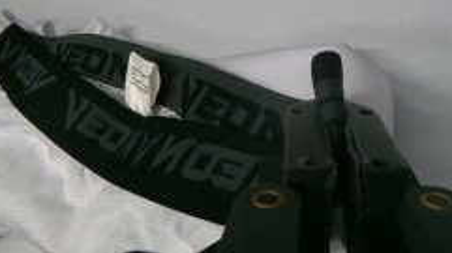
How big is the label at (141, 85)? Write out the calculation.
Actual span ~ 2.6 cm
Opposite edges: (136, 112), (146, 60)
Apparent span = sqrt((146 - 136)**2 + (112 - 60)**2) = 53 px
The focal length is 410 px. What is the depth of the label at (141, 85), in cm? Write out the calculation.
Distance from the camera = focal length * actual span / apparent span = 410 * 2.6 / 53 = 20.1 cm
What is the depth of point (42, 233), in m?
0.199
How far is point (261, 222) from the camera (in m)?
0.067
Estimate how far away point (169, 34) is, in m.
0.244
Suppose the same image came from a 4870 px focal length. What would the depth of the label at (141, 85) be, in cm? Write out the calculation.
Distance from the camera = focal length * actual span / apparent span = 4870 * 2.6 / 53 = 238.9 cm
